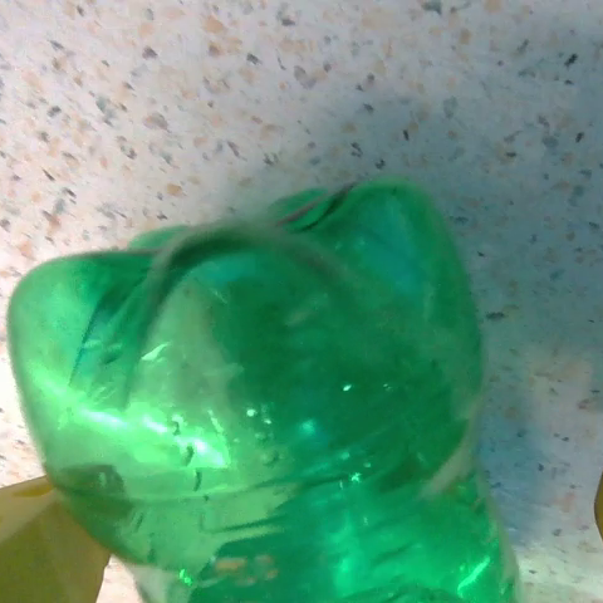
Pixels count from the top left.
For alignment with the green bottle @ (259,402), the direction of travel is left.
